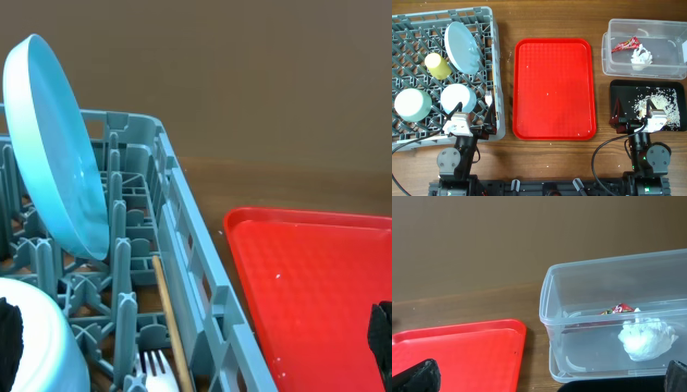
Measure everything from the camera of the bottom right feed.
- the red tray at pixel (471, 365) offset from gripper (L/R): Left by 13.3 cm
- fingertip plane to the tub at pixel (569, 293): 34.3 cm
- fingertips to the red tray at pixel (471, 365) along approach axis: 21.9 cm
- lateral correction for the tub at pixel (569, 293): Right by 3.1 cm
